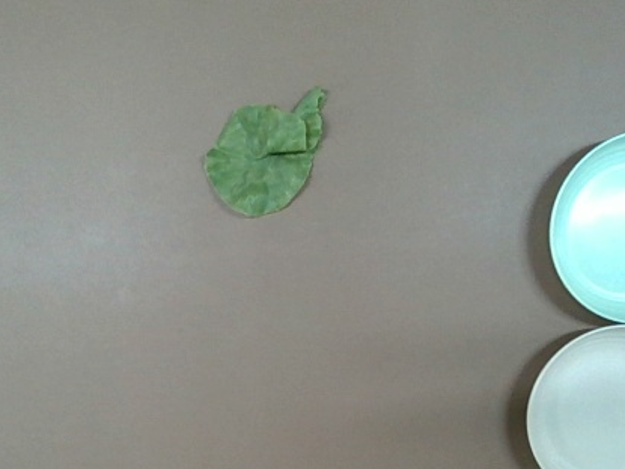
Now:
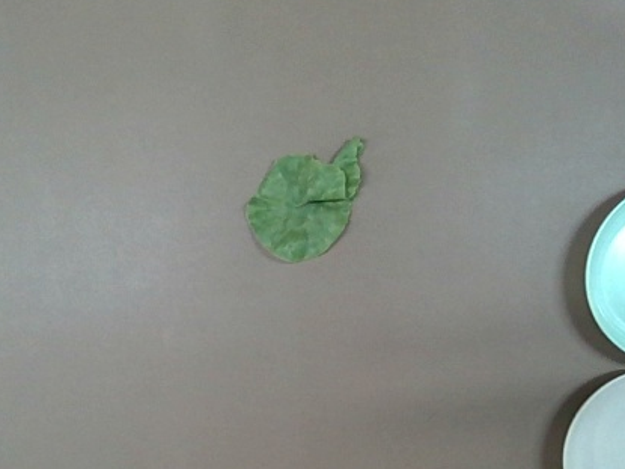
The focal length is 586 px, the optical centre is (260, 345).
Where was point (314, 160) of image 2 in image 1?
[274, 110]
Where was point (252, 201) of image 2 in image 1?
[210, 153]
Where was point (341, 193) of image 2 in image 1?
[301, 145]
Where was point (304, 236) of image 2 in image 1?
[265, 189]
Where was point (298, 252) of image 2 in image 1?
[258, 206]
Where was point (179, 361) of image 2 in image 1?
[135, 320]
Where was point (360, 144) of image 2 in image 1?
[322, 94]
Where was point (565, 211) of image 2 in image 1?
[529, 167]
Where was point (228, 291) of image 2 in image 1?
[185, 247]
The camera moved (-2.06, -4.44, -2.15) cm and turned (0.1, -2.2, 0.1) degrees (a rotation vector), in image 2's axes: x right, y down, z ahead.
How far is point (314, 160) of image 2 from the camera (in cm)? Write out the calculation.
In image 1: (274, 110)
Lens distortion: small
Corrected for the turn = (274, 110) rotated by (-0.1, 2.2, -0.1) degrees = (296, 111)
Shift in y = 111 − 160 = -49 px
Pixels from centre = 111 − 345 = -234 px
Depth = (focal length × move down − pixels from centre × move ahead) / shift = (586 × (-4.44) − (-234) × (-2.15)) / (-49) = (-2601.84 − 503.1) / (-49) = -3104.94 / (-49) = 63.4 cm
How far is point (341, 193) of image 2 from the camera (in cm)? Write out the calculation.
In image 1: (301, 145)
Lens distortion: small
Corrected for the turn = (301, 145) rotated by (-0.1, 2.2, -0.1) degrees = (323, 145)
Shift in y = 145 − 193 = -48 px
Pixels from centre = 145 − 345 = -200 px
Depth = (focal length × move down − pixels from centre × move ahead) / shift = (586 × (-4.44) − (-200) × (-2.15)) / (-48) = (-2601.84 − 430) / (-48) = -3031.84 / (-48) = 63.2 cm
